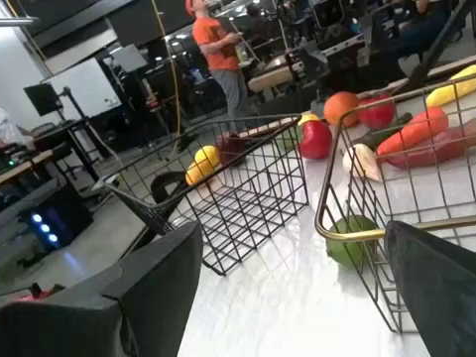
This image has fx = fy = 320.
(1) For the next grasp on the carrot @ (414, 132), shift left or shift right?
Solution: right
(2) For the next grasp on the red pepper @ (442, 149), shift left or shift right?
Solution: right
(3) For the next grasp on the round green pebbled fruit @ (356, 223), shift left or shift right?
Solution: right
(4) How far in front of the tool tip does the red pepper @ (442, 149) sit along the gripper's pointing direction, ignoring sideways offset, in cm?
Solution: 30.0 centimetres
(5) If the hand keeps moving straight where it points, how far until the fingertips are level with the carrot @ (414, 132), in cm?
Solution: 37.5 centimetres
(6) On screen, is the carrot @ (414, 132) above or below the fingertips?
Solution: above
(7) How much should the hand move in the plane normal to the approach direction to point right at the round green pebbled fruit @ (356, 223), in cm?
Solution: right 7.6 centimetres; down 8.5 centimetres
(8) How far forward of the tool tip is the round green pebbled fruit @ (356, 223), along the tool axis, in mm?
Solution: 175 millimetres
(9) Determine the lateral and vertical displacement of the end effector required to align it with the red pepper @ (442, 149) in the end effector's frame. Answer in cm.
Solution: right 21.6 centimetres; down 4.5 centimetres
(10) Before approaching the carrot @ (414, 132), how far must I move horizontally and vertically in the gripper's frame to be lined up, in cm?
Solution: right 21.1 centimetres; down 3.8 centimetres
